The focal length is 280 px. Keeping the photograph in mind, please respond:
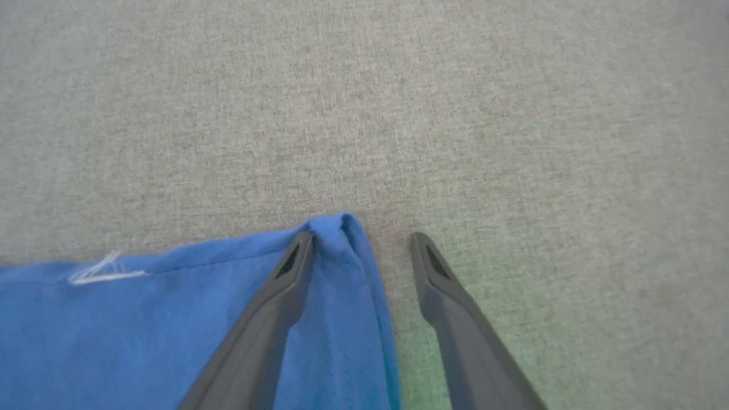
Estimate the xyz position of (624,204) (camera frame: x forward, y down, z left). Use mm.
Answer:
(108, -9, -103)

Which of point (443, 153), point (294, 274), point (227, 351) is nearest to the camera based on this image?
point (227, 351)

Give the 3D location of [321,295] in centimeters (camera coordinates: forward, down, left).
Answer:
(9.9, 2.5, 1.5)

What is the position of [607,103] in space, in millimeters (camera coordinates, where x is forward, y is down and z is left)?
(117, -53, -105)

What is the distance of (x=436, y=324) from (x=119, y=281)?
0.363ft

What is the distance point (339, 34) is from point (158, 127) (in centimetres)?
8.5

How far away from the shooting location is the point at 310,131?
0.359ft

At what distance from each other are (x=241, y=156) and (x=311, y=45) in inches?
2.29

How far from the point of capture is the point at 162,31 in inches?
4.83

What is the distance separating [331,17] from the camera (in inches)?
4.89

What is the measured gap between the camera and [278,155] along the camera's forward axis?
0.350 ft

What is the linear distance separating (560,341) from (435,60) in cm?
12.0

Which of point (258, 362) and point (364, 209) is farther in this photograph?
point (364, 209)

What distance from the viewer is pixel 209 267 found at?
10.2 cm

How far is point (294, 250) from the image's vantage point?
0.094m

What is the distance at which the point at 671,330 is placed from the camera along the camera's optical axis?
0.328 feet

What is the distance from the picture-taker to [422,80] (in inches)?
4.57

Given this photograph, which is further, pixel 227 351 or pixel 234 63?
pixel 234 63

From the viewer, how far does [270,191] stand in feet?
0.340

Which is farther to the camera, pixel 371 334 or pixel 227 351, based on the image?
pixel 371 334

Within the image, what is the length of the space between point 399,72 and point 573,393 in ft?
0.453

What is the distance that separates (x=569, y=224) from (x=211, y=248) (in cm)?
13.3

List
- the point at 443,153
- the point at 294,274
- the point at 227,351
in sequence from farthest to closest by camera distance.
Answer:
1. the point at 443,153
2. the point at 294,274
3. the point at 227,351
